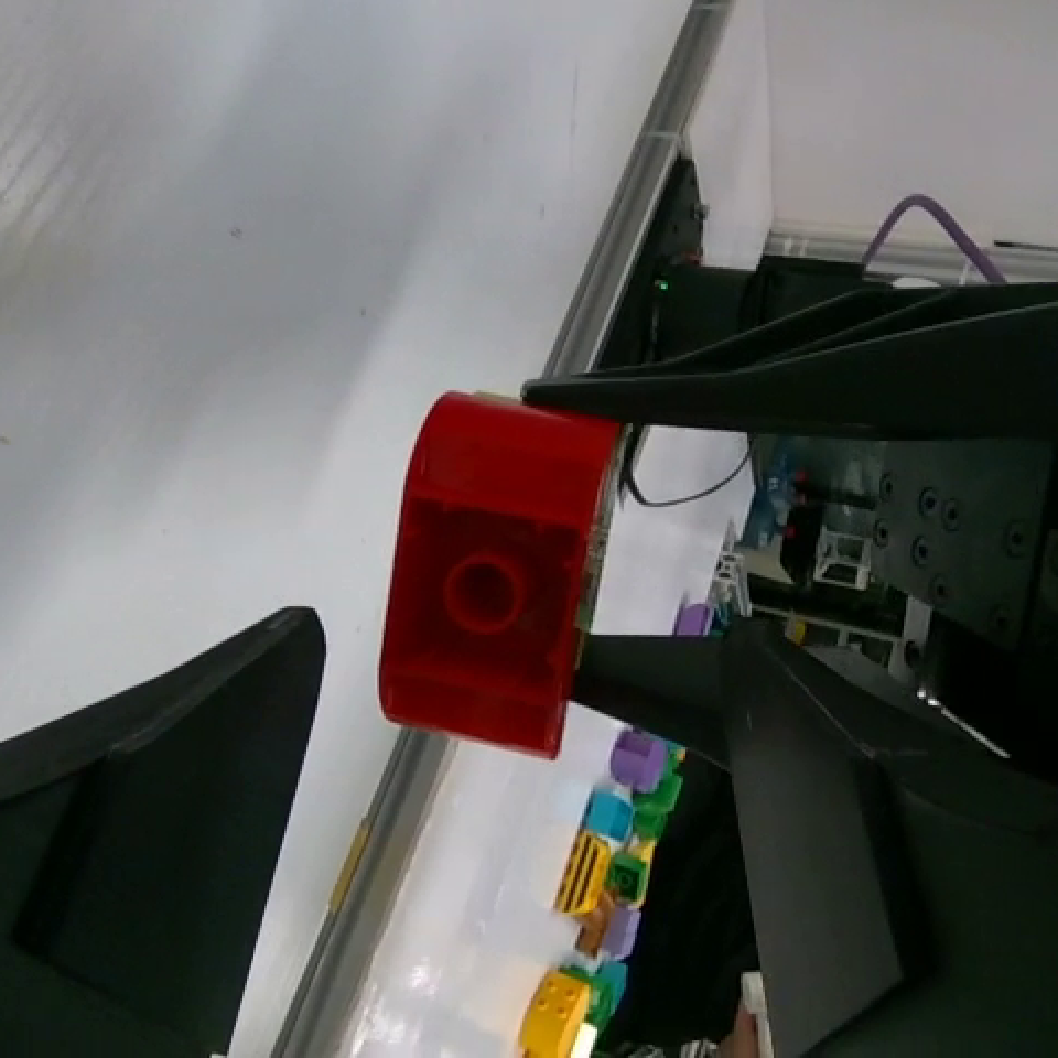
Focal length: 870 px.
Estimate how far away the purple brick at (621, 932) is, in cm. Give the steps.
True span ≈ 4.7 cm
Edge pixels: (613, 957), (630, 907)
Span in the image = √((630 - 613)² + (957 - 907)²) = 53 px
Distance from the camera = focal length · true span / span in the image = 870 · 4.7 / 53 = 77.2 cm
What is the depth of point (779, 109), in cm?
71.5
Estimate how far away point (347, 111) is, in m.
0.258
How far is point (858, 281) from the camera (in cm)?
46.0
